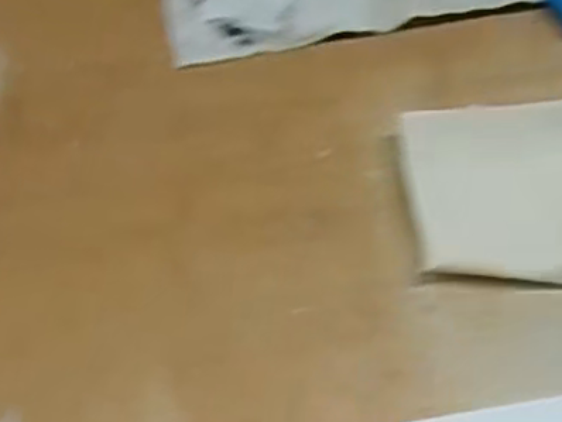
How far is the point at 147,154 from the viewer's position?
1.760 feet

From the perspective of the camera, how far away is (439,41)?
0.562 metres

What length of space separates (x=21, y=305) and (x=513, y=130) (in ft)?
0.954

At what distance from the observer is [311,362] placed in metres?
0.457

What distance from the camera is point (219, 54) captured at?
57.3 cm

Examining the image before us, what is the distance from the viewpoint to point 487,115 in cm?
49.9

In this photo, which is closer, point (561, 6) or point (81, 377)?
point (81, 377)

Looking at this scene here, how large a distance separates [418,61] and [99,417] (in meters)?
0.288

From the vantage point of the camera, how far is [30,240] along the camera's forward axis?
50.8cm

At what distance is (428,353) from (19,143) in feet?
0.916

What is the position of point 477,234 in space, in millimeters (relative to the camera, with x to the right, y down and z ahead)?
(105, 13, 474)

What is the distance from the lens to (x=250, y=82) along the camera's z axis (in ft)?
1.839

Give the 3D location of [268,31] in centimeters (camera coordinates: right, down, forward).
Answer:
(-0.8, -11.4, 57.8)

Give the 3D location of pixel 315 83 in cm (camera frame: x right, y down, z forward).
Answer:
(2.1, -7.8, 55.5)

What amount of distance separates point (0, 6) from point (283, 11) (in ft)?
0.635

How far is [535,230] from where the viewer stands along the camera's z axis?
0.472 meters

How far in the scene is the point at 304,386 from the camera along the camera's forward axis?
0.451 metres

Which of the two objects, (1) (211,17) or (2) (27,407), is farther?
(1) (211,17)

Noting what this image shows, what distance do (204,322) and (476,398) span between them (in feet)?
0.493

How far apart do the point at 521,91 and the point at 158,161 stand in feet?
0.727

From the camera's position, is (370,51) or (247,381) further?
(370,51)
